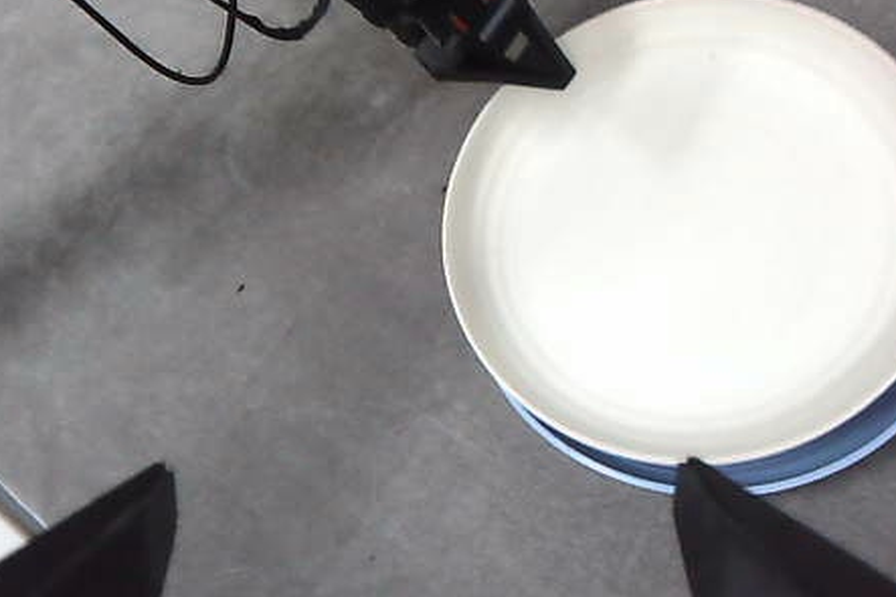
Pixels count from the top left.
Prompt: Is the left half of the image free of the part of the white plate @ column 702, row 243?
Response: yes

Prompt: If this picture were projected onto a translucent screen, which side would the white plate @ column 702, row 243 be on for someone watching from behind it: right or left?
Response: left

